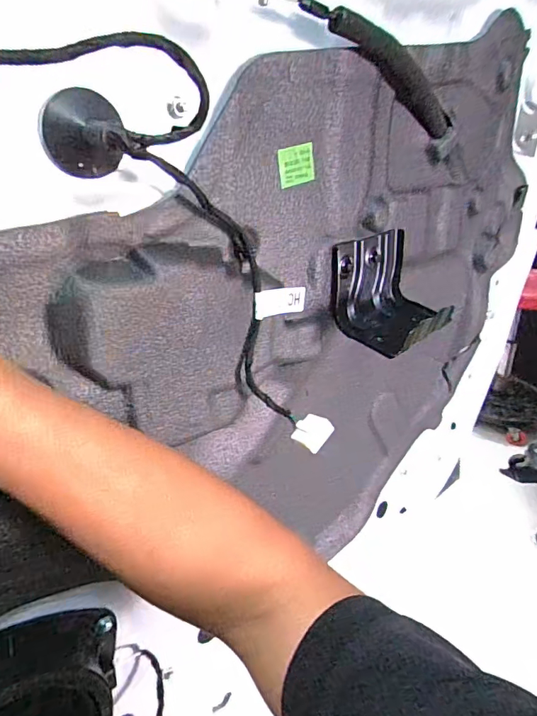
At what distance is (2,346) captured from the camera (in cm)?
25.5

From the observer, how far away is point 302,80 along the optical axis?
1.088 feet

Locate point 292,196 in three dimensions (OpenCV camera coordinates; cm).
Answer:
(1.9, -12.5, 36.2)

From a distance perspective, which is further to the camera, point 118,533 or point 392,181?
point 392,181

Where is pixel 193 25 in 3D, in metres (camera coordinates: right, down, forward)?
(-0.045, -0.196, 0.277)

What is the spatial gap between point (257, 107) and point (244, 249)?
9.4cm

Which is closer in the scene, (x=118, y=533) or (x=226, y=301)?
(x=118, y=533)

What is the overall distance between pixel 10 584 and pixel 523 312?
5.435 ft

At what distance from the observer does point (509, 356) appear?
5.476 feet

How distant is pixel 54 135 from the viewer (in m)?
0.240

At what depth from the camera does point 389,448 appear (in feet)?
1.972

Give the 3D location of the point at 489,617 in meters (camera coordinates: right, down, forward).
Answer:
(0.569, 0.669, 1.207)

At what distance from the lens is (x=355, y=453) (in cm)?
56.2

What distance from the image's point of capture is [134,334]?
0.954 ft

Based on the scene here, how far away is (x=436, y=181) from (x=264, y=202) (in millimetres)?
233

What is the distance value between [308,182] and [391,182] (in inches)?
4.46

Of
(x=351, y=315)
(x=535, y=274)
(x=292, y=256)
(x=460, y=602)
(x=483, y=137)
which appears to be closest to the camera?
(x=292, y=256)

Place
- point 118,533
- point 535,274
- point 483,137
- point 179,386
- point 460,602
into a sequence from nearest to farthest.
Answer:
point 118,533 < point 179,386 < point 483,137 < point 460,602 < point 535,274

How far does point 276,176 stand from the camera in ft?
1.132

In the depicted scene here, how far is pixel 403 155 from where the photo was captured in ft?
1.439

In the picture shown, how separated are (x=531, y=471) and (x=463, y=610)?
0.441 m

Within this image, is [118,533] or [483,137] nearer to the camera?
[118,533]

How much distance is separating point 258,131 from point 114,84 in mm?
97
